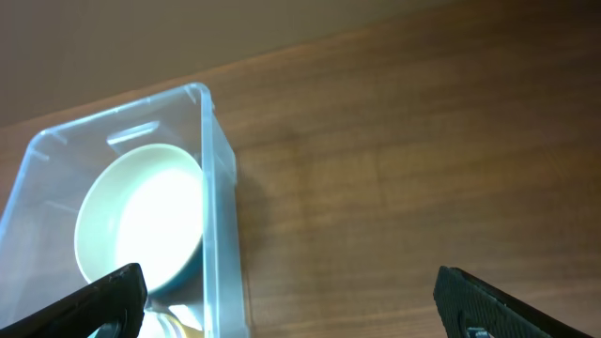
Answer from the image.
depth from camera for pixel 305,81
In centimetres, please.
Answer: 55.0 centimetres
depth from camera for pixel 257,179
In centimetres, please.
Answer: 46.7 centimetres
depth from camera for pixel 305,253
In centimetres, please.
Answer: 39.6 centimetres
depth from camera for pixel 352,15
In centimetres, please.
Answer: 57.4 centimetres
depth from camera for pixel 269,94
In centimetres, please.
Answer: 55.3 centimetres
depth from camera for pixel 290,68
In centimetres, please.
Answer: 57.5 centimetres
